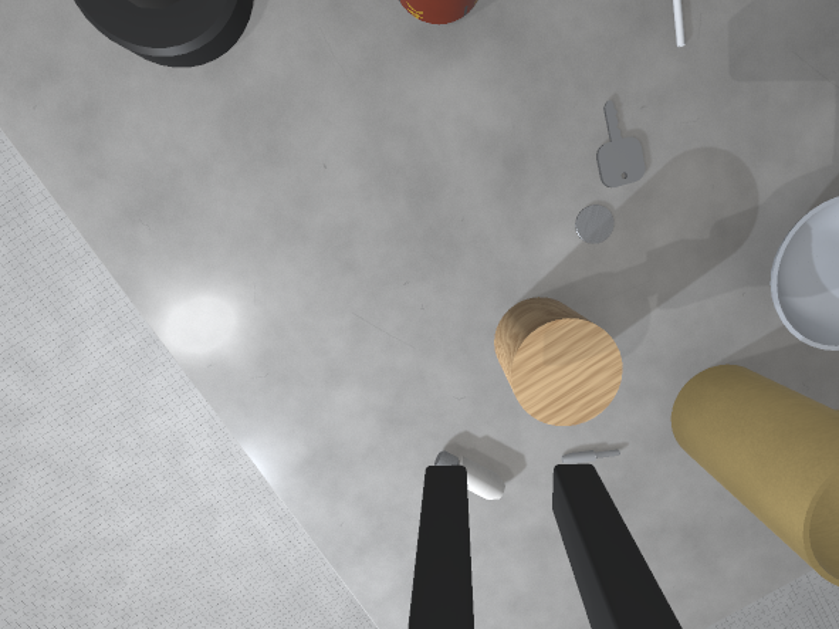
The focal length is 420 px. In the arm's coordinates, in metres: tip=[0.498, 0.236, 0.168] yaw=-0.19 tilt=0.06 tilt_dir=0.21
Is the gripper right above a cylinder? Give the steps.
Cylinder: at (557, 361)
Spot straight below the gripper: (469, 352)
Offset right in the picture ≈ 0.040 m
Offset up in the picture ≈ 0.014 m, ignoring height (the point only appears below the landing spot because of the viewpoint)
Picture right, in the arm's axes = (cos(yaw), sin(yaw)) = (cos(-0.19), sin(-0.19)) = (0.982, -0.189)
Picture up, in the arm's axes = (-sin(yaw), cos(yaw)) = (0.189, 0.982)
Move = offset right × picture right + offset up × picture up = 0.040 × (0.982, -0.189) + 0.014 × (0.189, 0.982) = (0.042, 0.006) m
New position = tip + move = (0.498, 0.236) + (0.042, 0.006) = (0.540, 0.242) m
Length of the move = √(0.042² + 0.006²) = 0.042 m
Lined up (within 0.02 m)? 0.042 ≥ 0.02, so no
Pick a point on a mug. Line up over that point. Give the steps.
Mug: at (795, 465)
Spot straight below the gripper: (469, 352)
Offset right in the picture ≈ 0.147 m
Offset up in the picture ≈ -0.030 m
Picture right, in the arm's axes = (cos(yaw), sin(yaw)) = (cos(-0.19), sin(-0.19)) = (0.982, -0.189)
Picture up, in the arm's axes = (-sin(yaw), cos(yaw)) = (0.189, 0.982)
Move = offset right × picture right + offset up × picture up = 0.147 × (0.982, -0.189) + (-0.030) × (0.189, 0.982) = (0.139, -0.057) m
New position = tip + move = (0.498, 0.236) + (0.139, -0.057) = (0.637, 0.179) m
Length of the move = √(0.139² + (-0.057)²) = 0.150 m
Lined up before moving (within 0.02 m)? 0.150 ≥ 0.02, so no
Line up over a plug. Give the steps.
Plug: at (476, 476)
Spot straight below the gripper: (469, 352)
Offset right in the picture ≈ 0.002 m
Offset up in the picture ≈ -0.080 m
Picture right, in the arm's axes = (cos(yaw), sin(yaw)) = (cos(-0.19), sin(-0.19)) = (0.982, -0.189)
Picture up, in the arm's axes = (-sin(yaw), cos(yaw)) = (0.189, 0.982)
Move = offset right × picture right + offset up × picture up = 0.002 × (0.982, -0.189) + (-0.080) × (0.189, 0.982) = (-0.013, -0.079) m
New position = tip + move = (0.498, 0.236) + (-0.013, -0.079) = (0.485, 0.157) m
Length of the move = √((-0.013)² + (-0.079)²) = 0.080 m
Lined up before moving (within 0.02 m)? 0.080 ≥ 0.02, so no
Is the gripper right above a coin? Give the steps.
Coin: at (594, 223)
Spot straight below the gripper: (469, 352)
Offset right in the picture ≈ 0.079 m
Offset up in the picture ≈ 0.083 m
Picture right, in the arm's axes = (cos(yaw), sin(yaw)) = (cos(-0.19), sin(-0.19)) = (0.982, -0.189)
Picture up, in the arm's axes = (-sin(yaw), cos(yaw)) = (0.189, 0.982)
Move = offset right × picture right + offset up × picture up = 0.079 × (0.982, -0.189) + 0.083 × (0.189, 0.982) = (0.093, 0.067) m
New position = tip + move = (0.498, 0.236) + (0.093, 0.067) = (0.591, 0.303) m
Length of the move = √(0.093² + 0.067²) = 0.115 m
Lined up (within 0.02 m)? 0.115 ≥ 0.02, so no
